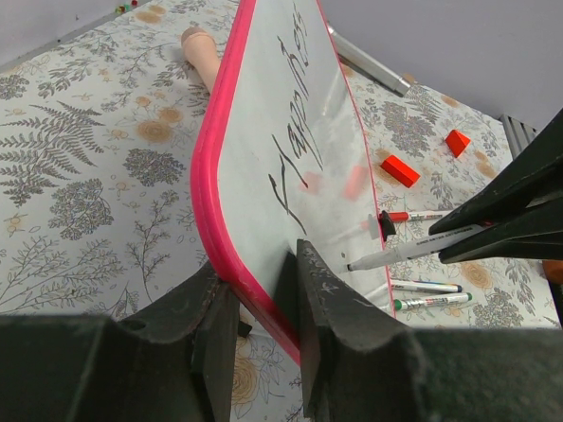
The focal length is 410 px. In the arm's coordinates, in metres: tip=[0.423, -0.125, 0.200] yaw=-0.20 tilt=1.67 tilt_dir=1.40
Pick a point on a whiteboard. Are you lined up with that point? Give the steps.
Whiteboard: at (282, 178)
Going straight down, the gripper lands at: (266, 250)
Gap right in the image ≈ 0.003 m
Gap up in the image ≈ 0.029 m
Image right, in the arm's axes = (cos(yaw), sin(yaw)) = (cos(-0.20), sin(-0.20)) = (0.980, -0.199)
Image up, in the arm's axes = (-sin(yaw), cos(yaw)) = (0.199, 0.980)
Move = gap right × image right + gap up × image up = 0.003 × (0.980, -0.199) + 0.029 × (0.199, 0.980) = (0.009, 0.028) m
New position = tip + move = (0.423, -0.125) + (0.009, 0.028) = (0.432, -0.097) m
Distance to move = √(0.009² + 0.028²) = 0.029 m
Lined up (within 0.02 m)? 0.029 ≥ 0.02, so no
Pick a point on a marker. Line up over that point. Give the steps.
Marker: at (433, 301)
Going straight down, the gripper lands at: (266, 250)
Gap right in the image ≈ 0.233 m
Gap up in the image ≈ 0.133 m (measured parallel to the ground, though from here the point appears below the landing spot)
Image right, in the arm's axes = (cos(yaw), sin(yaw)) = (cos(-0.20), sin(-0.20)) = (0.980, -0.199)
Image up, in the arm's axes = (-sin(yaw), cos(yaw)) = (0.199, 0.980)
Move = gap right × image right + gap up × image up = 0.233 × (0.980, -0.199) + 0.133 × (0.199, 0.980) = (0.255, 0.084) m
New position = tip + move = (0.423, -0.125) + (0.255, 0.084) = (0.678, -0.041) m
Distance to move = √(0.255² + 0.084²) = 0.268 m
Lined up already (within 0.02 m)? 0.268 ≥ 0.02, so no
